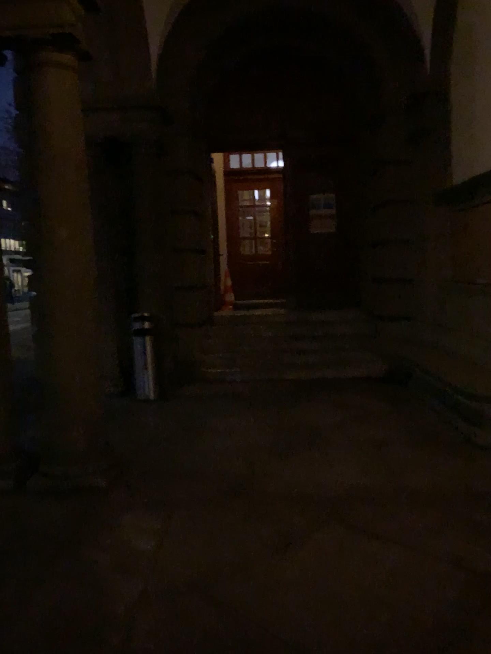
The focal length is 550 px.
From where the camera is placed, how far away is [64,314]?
12.3 ft

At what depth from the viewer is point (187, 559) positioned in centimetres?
282

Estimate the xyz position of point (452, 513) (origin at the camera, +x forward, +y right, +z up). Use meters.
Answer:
(3.20, 1.22, -1.13)

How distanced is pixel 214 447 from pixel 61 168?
8.07 feet

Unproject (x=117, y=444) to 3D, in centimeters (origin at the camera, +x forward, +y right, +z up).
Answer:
(469, -109, -107)

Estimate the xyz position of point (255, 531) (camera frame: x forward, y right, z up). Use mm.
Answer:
(3094, 64, -1199)

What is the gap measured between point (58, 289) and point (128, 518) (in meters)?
1.59

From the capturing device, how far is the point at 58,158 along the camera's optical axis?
3676mm

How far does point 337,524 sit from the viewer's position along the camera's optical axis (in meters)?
3.13

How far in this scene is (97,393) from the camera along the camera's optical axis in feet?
13.2

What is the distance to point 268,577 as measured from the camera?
2625 millimetres

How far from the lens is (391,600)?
7.89ft

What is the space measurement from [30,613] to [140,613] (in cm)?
49

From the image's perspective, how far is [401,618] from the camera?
7.48ft

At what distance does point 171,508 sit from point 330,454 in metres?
1.39

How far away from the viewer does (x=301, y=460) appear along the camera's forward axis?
4.17m

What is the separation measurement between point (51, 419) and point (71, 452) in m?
0.28
